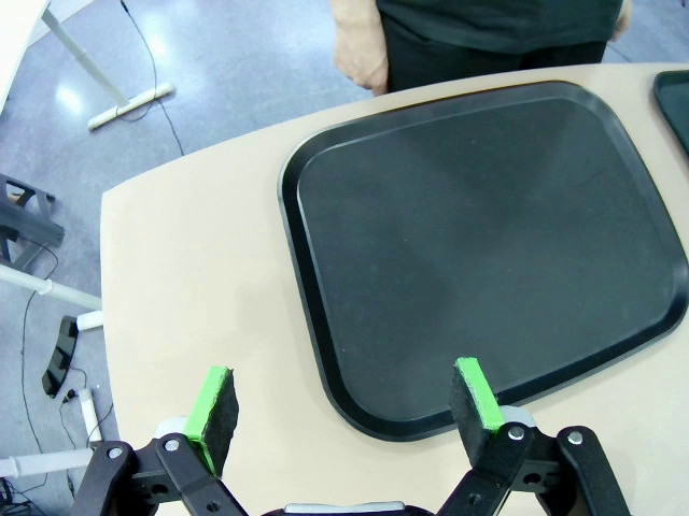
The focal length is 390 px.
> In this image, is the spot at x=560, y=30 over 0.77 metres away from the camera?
no
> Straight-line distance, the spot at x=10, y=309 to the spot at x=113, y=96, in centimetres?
112 centimetres
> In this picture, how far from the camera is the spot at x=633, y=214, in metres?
0.29 metres
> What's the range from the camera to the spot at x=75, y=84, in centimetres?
166 centimetres
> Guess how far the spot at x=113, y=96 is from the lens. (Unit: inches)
55 inches
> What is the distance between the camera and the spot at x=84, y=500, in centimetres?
7 centimetres
